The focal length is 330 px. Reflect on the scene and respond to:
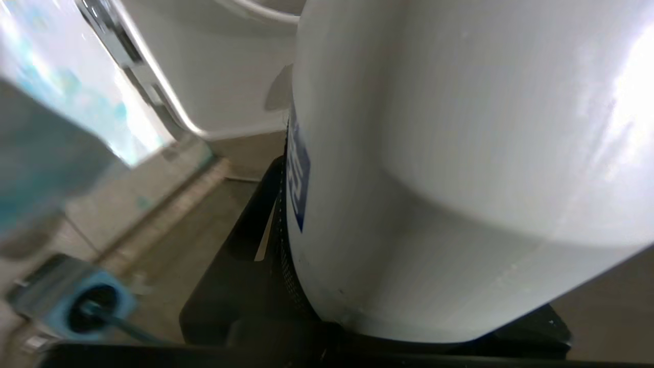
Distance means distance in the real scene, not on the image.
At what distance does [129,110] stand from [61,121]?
5.7 cm

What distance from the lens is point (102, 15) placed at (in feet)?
0.886

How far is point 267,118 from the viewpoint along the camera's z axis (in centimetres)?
29.7

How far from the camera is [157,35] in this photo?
269mm

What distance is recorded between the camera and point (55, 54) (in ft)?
0.871

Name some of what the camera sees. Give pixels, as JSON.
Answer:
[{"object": "toilet brush", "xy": [110, 322]}]

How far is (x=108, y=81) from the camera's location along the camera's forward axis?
0.299m

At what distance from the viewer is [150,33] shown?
27.0cm

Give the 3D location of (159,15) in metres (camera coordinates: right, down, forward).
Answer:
(-0.133, -0.133, 0.257)

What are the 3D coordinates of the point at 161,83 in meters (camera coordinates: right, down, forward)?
(-0.152, -0.093, 0.300)

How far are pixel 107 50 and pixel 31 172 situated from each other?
0.122 metres

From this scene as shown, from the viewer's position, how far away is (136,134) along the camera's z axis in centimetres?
32.8

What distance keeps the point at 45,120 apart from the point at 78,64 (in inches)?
2.16

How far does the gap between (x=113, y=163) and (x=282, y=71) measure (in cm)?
19.0

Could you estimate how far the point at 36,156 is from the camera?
0.263m
